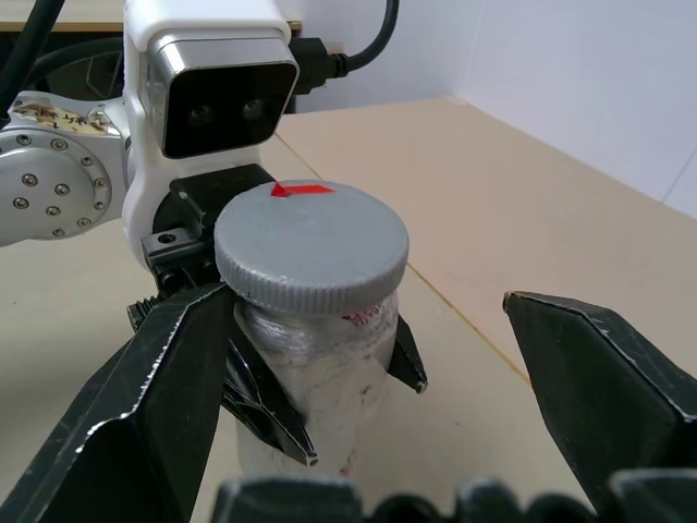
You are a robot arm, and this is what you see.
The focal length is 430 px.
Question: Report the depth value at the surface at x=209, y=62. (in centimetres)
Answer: 11.0cm

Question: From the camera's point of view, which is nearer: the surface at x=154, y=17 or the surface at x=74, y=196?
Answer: the surface at x=154, y=17

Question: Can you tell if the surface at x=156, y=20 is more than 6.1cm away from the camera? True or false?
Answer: true

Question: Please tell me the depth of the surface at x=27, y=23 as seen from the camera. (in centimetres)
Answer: 12.5cm

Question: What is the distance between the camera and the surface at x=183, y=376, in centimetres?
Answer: 6.8cm

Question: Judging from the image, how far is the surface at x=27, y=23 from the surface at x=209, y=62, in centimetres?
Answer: 6.3cm

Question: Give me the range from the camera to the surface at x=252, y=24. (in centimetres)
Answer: 12.1cm

